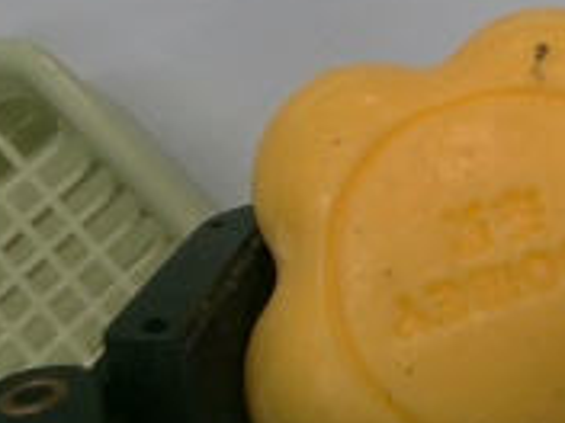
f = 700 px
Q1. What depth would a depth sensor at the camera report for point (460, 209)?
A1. 2.6 inches

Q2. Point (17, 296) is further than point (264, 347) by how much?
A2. 4.2 inches

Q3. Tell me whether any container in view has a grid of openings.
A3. Yes, the pale green basket has a grid of openings.

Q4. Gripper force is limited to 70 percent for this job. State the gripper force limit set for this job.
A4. 70 percent

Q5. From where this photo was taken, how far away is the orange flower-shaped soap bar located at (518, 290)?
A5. 2.5 inches

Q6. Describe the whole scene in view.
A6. A yellow-orange object with a scalloped edge and raised lettering fills the right side, next to a dark gripper part. A pale green basket with a grid-like base is on the left. Behind them is a plain greyish surface.

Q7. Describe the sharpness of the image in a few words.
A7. Slightly soft and blurry.

